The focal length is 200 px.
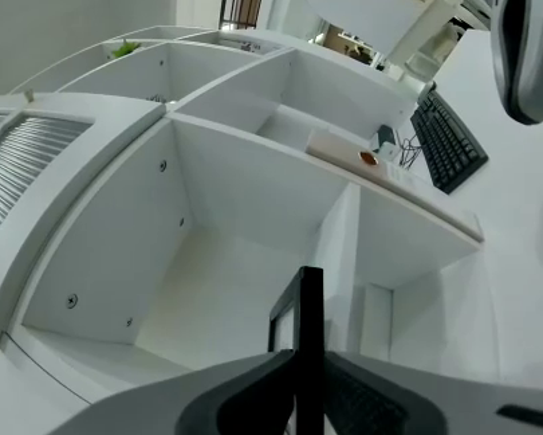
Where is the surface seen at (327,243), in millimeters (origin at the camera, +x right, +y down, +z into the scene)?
(66, 30, 230)

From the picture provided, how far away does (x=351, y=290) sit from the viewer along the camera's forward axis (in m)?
0.147

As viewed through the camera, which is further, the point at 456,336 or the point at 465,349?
the point at 456,336

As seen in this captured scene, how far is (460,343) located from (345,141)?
34.5 centimetres

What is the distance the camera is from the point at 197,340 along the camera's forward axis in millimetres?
350

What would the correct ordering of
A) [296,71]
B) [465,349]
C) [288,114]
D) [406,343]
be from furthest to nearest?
[288,114] > [296,71] > [406,343] > [465,349]

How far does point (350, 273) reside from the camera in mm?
158

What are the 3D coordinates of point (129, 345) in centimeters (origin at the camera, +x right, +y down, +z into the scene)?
(-23.0, 18.6, 25.1)

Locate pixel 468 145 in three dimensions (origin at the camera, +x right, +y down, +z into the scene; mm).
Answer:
(390, -168, 295)

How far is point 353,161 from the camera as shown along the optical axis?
0.775 feet

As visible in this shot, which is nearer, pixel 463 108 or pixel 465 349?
pixel 465 349

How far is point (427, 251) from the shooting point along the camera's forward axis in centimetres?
26.9

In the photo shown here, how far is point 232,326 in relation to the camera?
0.375 metres

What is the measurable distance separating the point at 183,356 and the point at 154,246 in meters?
0.220

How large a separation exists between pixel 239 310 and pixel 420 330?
1.190 ft

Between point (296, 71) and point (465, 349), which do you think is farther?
point (296, 71)

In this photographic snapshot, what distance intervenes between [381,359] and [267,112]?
834 millimetres

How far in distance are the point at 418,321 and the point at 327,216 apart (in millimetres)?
271

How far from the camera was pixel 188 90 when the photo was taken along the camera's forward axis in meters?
0.620

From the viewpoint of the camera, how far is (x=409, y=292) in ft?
1.123

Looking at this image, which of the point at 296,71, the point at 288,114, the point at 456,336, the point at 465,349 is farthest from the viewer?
the point at 288,114

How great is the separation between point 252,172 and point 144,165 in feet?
0.429

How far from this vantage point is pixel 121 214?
209mm
